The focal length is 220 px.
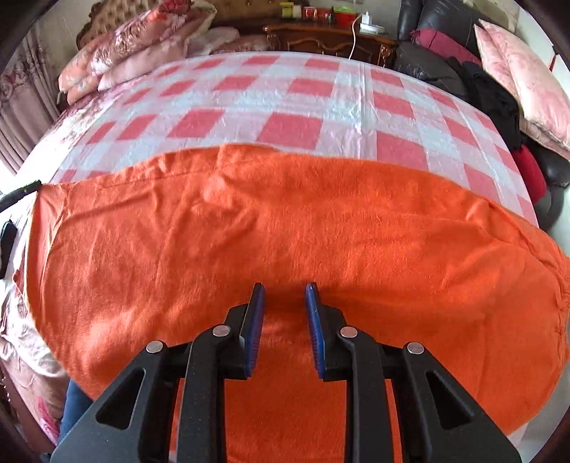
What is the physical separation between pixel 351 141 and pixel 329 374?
0.194 m

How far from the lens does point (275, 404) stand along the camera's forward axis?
96mm

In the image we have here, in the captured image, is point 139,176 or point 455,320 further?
point 139,176

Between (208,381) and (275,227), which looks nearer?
(208,381)

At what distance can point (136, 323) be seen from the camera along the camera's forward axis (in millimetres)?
118

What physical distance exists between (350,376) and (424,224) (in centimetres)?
12.0

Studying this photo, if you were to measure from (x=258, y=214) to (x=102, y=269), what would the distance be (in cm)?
14.4

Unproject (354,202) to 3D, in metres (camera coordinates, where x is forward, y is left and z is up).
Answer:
(0.139, -0.045, 0.023)

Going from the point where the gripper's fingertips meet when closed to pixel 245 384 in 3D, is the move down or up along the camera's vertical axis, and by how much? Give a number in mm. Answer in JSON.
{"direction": "down", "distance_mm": 46}

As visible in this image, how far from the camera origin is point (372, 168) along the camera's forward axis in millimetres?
141

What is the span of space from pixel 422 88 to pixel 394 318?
1.298ft

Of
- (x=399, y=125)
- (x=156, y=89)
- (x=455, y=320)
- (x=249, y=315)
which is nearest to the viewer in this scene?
(x=249, y=315)

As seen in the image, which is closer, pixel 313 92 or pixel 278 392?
pixel 278 392

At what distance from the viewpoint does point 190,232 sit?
5.66 inches

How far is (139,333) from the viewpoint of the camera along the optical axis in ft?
0.378

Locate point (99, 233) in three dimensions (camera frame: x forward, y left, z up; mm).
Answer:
(152, 176, 3)

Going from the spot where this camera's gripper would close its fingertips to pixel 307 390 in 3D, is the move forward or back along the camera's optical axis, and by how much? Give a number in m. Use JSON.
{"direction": "back", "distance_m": 0.030}

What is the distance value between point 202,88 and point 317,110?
192mm

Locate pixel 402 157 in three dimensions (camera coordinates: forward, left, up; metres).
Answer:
(0.182, -0.111, 0.077)

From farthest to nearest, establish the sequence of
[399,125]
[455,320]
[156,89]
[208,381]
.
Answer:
[156,89] > [399,125] > [455,320] > [208,381]

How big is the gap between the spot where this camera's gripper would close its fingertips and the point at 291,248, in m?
0.030

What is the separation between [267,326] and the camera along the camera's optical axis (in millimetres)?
116

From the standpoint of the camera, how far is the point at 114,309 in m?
0.121

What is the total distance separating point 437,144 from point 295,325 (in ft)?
0.808

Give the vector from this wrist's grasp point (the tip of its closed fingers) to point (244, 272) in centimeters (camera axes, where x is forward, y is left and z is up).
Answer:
(0.0, 2.6, 1.5)

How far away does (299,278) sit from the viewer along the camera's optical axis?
4.96 inches

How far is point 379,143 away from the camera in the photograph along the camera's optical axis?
0.190m
